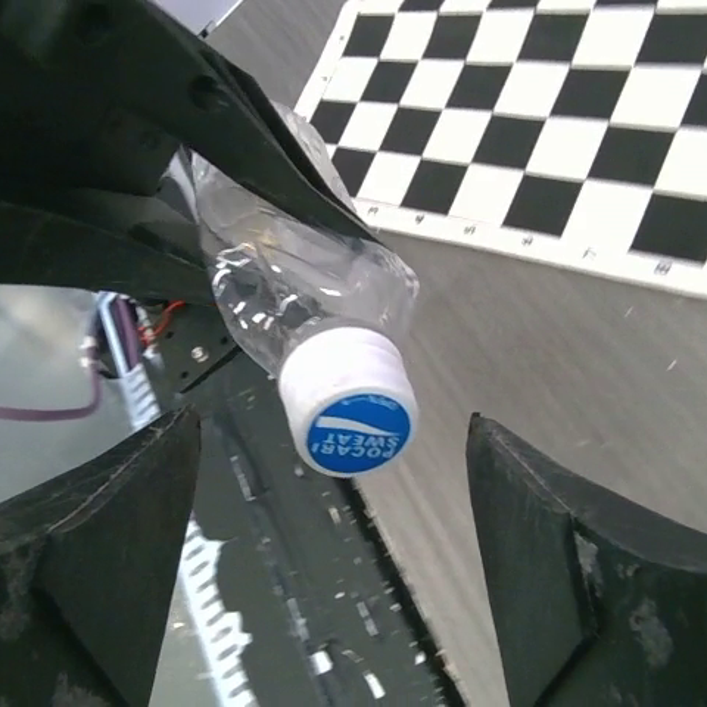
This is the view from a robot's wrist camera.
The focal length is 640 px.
### Quick one: lateral offset from the jaws to the chessboard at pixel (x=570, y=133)?
1: left: 13.5 cm
2: right: 13.5 cm
2

### Estimate how much forward motion is left before the fingertips draw even with the chessboard.
1: 15.0 cm
2: 25.2 cm
2

